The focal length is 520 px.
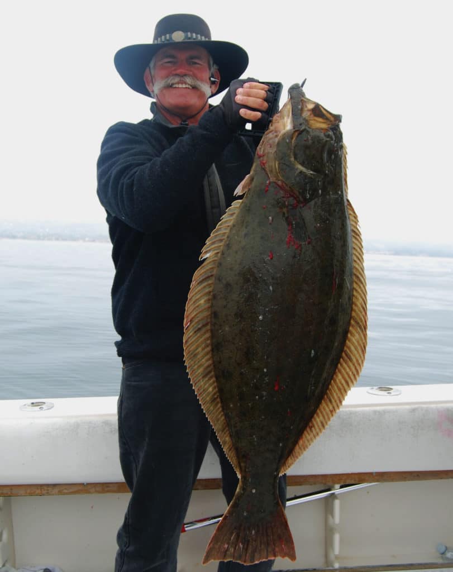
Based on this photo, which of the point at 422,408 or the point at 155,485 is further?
the point at 422,408

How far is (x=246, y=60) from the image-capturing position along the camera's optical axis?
255cm

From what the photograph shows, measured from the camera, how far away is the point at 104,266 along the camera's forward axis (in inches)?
988

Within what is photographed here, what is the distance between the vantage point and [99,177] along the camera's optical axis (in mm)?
2037

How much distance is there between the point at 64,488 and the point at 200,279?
1.83 m

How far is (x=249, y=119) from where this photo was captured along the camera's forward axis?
1662mm

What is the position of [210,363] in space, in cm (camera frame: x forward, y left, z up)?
(175, 5, -26)

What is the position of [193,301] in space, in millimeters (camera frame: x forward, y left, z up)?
(1699, 108, -51)

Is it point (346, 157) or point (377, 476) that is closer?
point (346, 157)

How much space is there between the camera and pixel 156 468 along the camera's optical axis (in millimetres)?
2115

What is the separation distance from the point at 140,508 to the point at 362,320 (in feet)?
3.93

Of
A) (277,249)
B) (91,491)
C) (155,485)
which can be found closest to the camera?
(277,249)

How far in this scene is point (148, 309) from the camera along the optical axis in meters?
2.16

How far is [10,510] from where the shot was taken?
10.3 feet

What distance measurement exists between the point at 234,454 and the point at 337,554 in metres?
1.94

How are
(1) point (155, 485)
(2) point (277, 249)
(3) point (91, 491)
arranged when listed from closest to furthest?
(2) point (277, 249), (1) point (155, 485), (3) point (91, 491)

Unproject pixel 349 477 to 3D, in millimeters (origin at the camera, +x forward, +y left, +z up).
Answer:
(2943, -704, -1090)

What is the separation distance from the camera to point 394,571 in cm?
297

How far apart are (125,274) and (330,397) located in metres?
1.02

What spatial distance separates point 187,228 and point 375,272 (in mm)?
26622

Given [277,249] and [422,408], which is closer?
[277,249]

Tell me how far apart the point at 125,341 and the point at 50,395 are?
5.31 m

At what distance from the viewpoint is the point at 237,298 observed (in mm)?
1646
